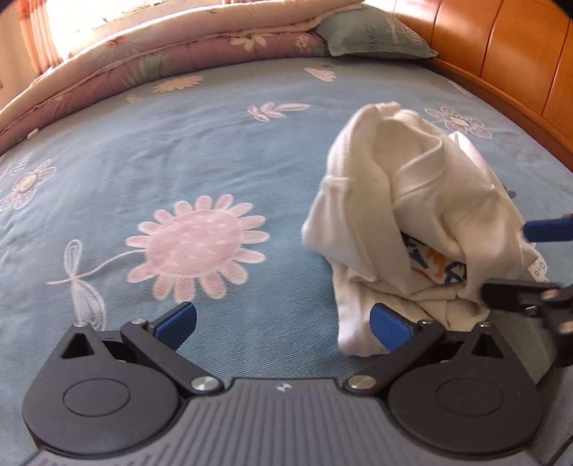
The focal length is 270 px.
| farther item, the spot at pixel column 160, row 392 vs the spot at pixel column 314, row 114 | the spot at pixel column 314, row 114 |
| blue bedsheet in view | 1 |
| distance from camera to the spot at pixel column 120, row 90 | 0.638 meters |
